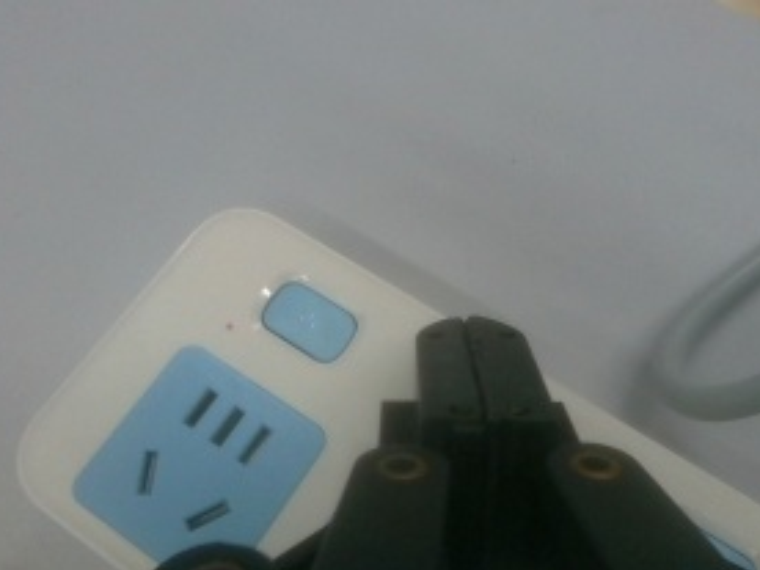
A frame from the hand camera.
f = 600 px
To blur out the power strip for privacy, which half of the image can stay sharp, left or right? -> Right.
If a cover slid in from the right edge of the image, would the power strip be hidden after or before the small light-blue button at [309, 320]? -> After.
